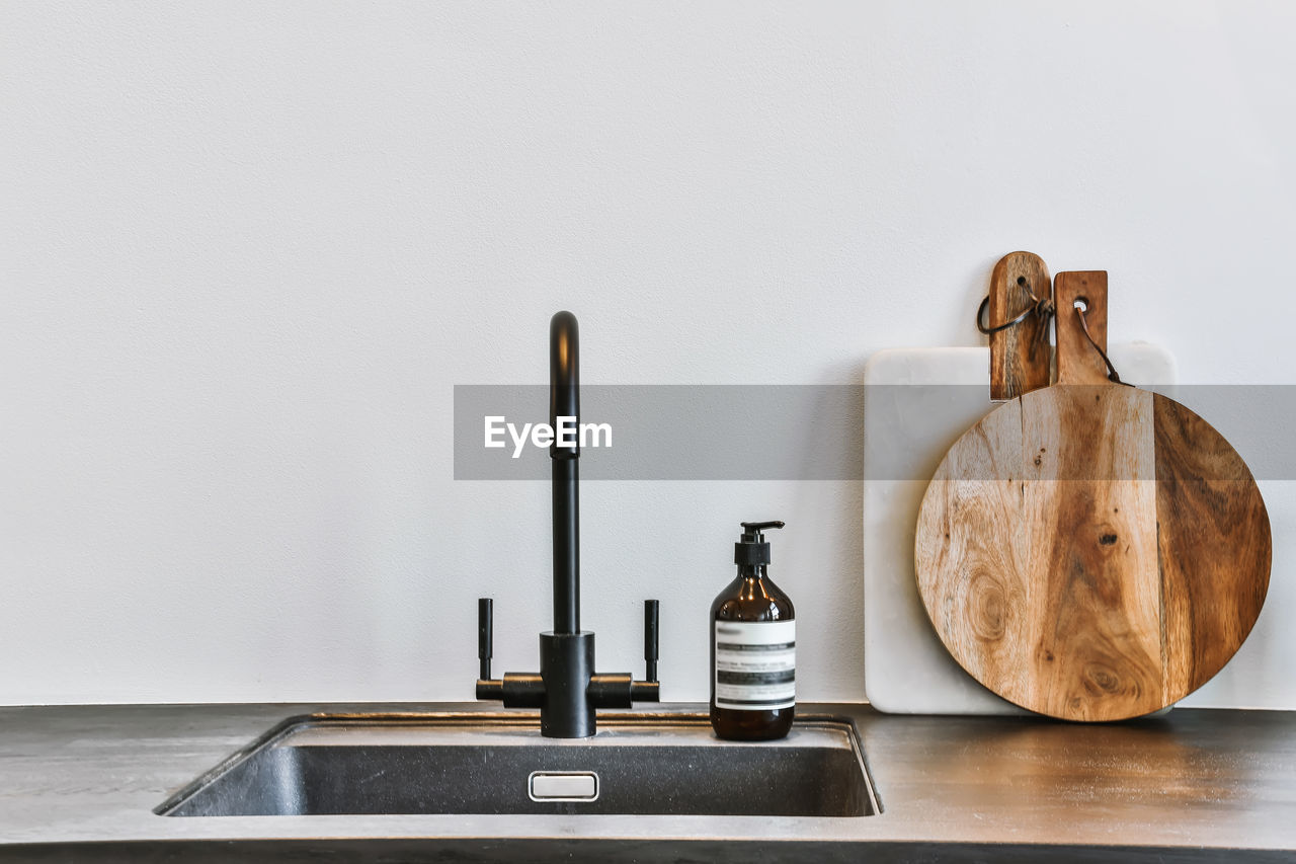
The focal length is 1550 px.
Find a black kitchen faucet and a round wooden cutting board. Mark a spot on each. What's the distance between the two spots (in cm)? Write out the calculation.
Black kitchen faucet: at (567, 638), depth ~ 147.6 cm
Round wooden cutting board: at (1090, 541), depth ~ 154.4 cm
Gap across the image ~ 52.6 cm
Depth gap = 154.4 - 147.6 = 6.8 cm
Straight-line distance = sqrt(gap across the image**2 + depth gap**2) = sqrt(52.6**2 + 6.8**2) = 53.0 cm
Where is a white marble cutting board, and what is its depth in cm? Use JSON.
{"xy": [897, 503], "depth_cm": 159.5}
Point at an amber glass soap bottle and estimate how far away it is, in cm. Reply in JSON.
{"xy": [753, 646], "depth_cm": 142.7}
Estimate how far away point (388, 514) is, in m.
1.655
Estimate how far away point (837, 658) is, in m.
1.631
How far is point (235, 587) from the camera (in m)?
1.657
